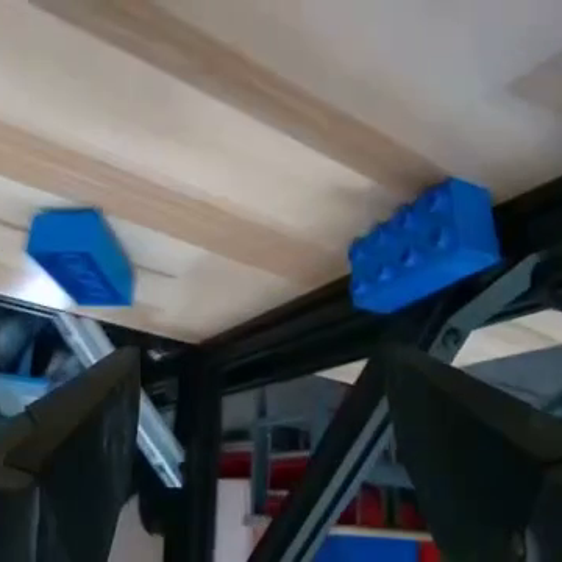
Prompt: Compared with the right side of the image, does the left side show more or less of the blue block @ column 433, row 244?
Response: less

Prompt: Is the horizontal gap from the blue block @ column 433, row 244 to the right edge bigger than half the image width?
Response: no

